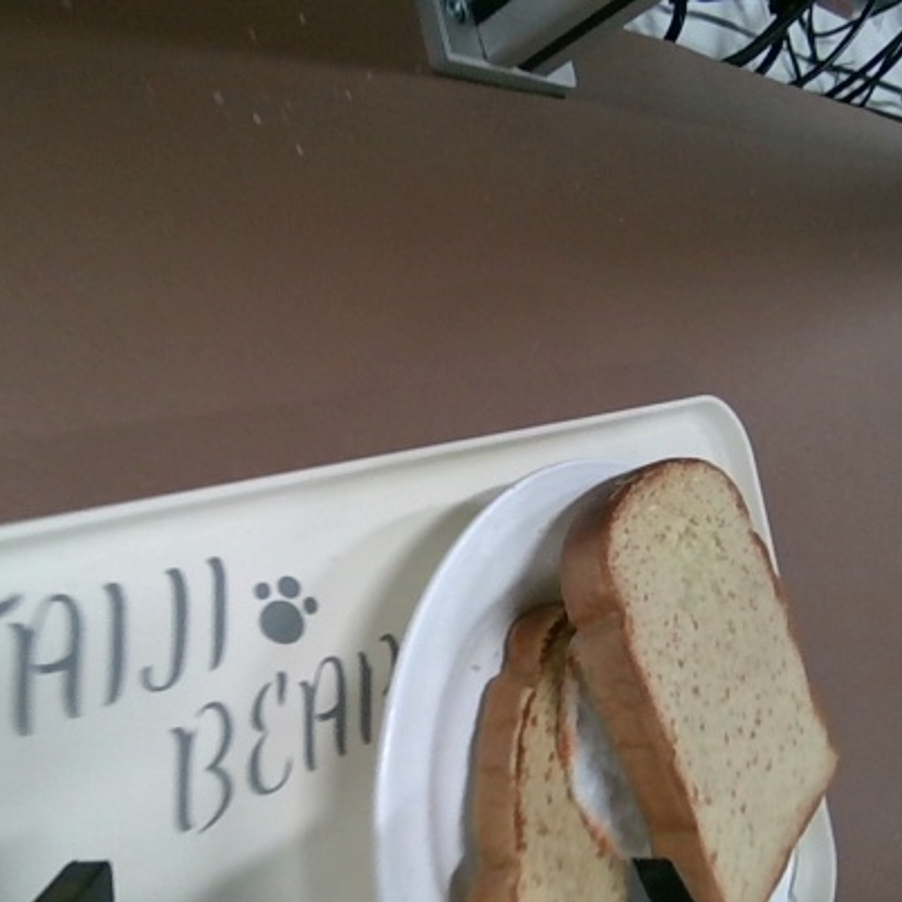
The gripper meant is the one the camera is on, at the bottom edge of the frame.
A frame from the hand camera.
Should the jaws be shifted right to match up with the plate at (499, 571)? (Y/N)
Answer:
Y
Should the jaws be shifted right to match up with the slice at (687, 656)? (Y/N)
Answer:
Y
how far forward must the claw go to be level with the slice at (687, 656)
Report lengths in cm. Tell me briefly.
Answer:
Roughly 11.1 cm ahead of the tips.
